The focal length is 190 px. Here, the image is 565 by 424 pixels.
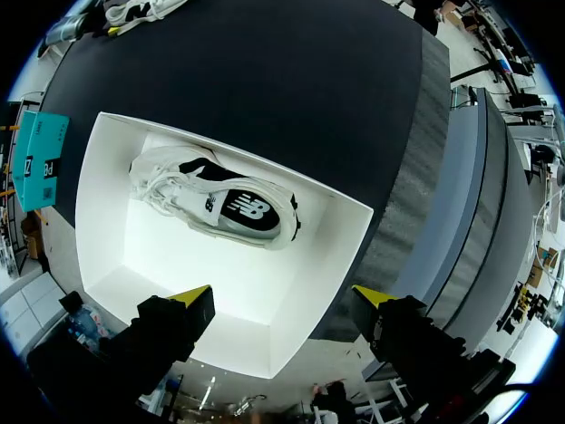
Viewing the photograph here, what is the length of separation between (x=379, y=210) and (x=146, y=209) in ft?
1.474

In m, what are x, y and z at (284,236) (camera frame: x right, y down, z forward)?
(0.002, 0.028, 0.226)

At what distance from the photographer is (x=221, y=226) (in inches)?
9.79

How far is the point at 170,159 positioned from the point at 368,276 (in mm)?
423

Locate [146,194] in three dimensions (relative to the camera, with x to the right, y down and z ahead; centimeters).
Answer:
(-17.9, -2.4, 20.6)

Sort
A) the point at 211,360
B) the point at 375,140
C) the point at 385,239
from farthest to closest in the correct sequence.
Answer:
the point at 385,239, the point at 375,140, the point at 211,360

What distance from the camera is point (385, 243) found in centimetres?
34.7

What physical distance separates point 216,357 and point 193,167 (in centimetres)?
30.1

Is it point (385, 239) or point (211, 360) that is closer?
point (211, 360)

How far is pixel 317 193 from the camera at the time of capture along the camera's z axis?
316mm

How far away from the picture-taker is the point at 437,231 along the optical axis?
39.2 cm

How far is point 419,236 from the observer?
35.4cm

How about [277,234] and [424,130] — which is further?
[424,130]

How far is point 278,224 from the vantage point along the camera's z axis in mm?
274

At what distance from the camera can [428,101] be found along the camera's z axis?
300mm

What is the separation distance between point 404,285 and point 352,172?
1.186 feet

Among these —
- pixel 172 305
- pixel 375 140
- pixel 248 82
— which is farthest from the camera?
pixel 375 140

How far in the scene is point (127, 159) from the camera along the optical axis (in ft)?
0.828

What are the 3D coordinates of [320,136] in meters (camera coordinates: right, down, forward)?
(0.065, -0.129, 0.305)

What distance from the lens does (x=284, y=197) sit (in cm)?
23.6

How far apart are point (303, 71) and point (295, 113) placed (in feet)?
0.310

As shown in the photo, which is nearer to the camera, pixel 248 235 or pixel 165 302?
pixel 165 302

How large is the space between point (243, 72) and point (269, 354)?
1.700ft
